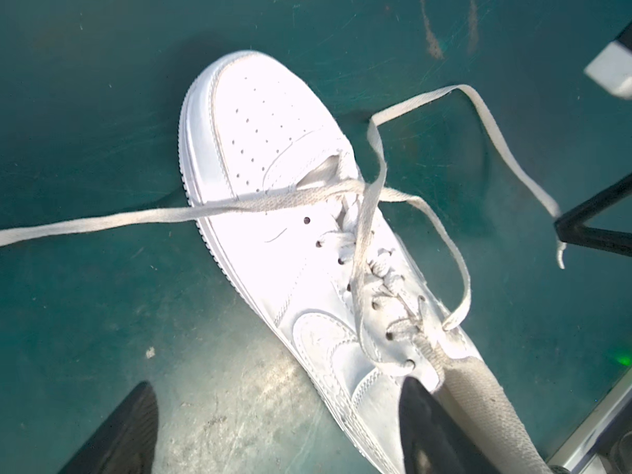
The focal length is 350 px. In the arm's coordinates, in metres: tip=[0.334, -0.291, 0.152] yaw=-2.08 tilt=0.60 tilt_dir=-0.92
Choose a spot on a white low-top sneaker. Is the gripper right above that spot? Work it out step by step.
White low-top sneaker: pixel (309, 253)
Where the gripper would land: (215, 296)
Gap right in the image: about 0.040 m
Gap up in the image: about 0.028 m
Image right, in the arm's axes = (cos(yaw), sin(yaw)) = (cos(-2.08), sin(-2.08)) = (-0.487, -0.873)
Image up, in the arm's axes = (-sin(yaw), cos(yaw)) = (0.873, -0.487)
Move = gap right * image right + gap up * image up = 0.040 * (-0.487, -0.873) + 0.028 * (0.873, -0.487) = (0.005, -0.049) m
Goal = tip + move = (0.334, -0.291) + (0.005, -0.049) = (0.339, -0.340) m
Distance to move = sqrt(0.005^2 + (-0.049)^2) = 0.049 m
Lined up (within 0.02 m)? 0.049 >= 0.02, so no
